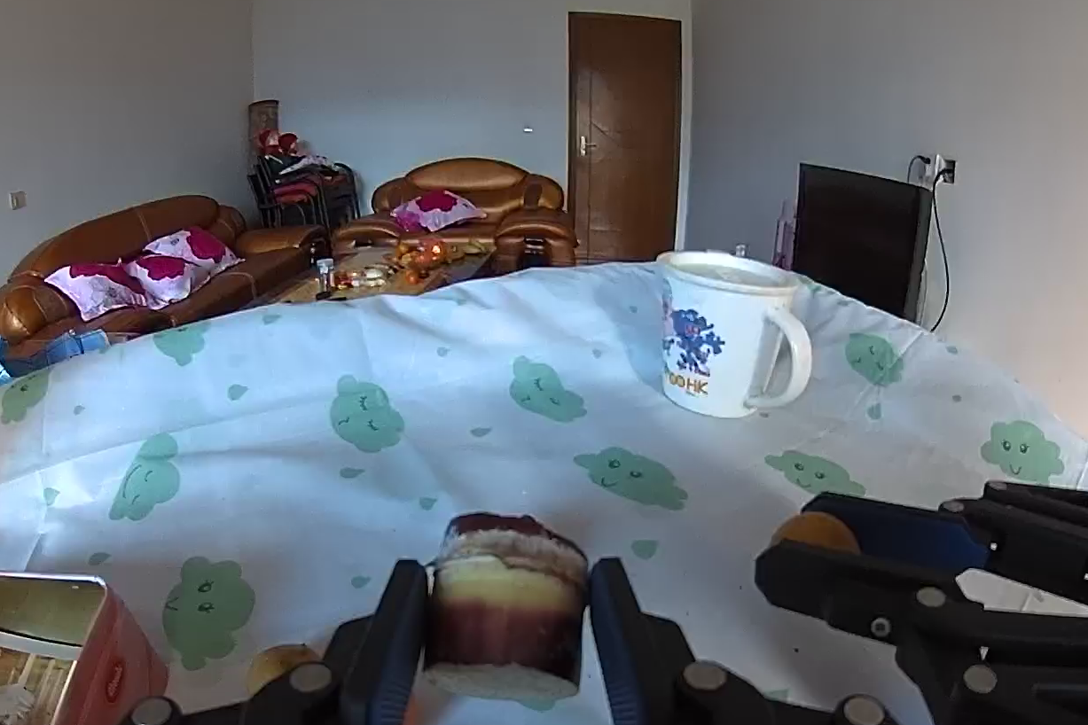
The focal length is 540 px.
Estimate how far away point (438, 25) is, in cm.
324.9
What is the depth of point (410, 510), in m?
0.259
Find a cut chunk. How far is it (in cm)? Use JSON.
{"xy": [506, 628], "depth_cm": 10.2}
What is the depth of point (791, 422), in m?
0.340
